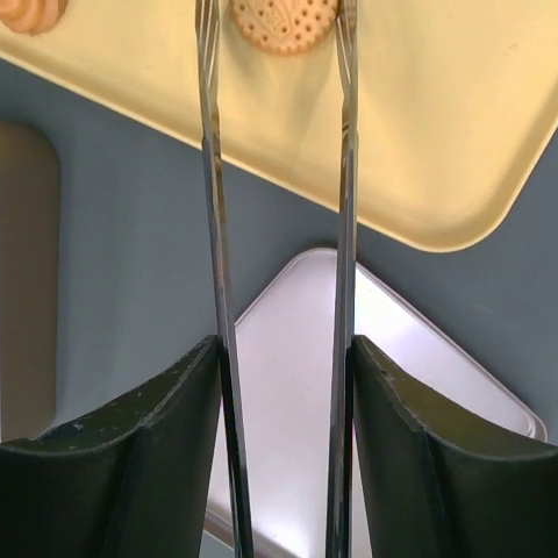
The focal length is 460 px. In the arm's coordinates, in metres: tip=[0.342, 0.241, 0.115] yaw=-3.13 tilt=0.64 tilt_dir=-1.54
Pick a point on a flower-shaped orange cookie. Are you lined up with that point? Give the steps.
Flower-shaped orange cookie: pixel (24, 16)
Going straight down, the gripper lands at: (290, 279)
Gap right in the picture ~ -0.119 m
Gap up in the picture ~ 0.122 m
Picture right, in the arm's axes = (cos(yaw), sin(yaw)) = (cos(-3.13), sin(-3.13)) = (-1.000, -0.012)
Picture up, in the arm's axes = (-sin(yaw), cos(yaw)) = (0.012, -1.000)
Move = gap right * picture right + gap up * picture up = -0.119 * (-1.000, -0.012) + 0.122 * (0.012, -1.000) = (0.120, -0.121) m
Target = tip + move = (0.342, 0.241) + (0.120, -0.121) = (0.462, 0.120) m
Length of the move = sqrt(0.120**2 + (-0.121)**2) = 0.170 m
Lined up (within 0.02 m)? 0.170 >= 0.02, so no
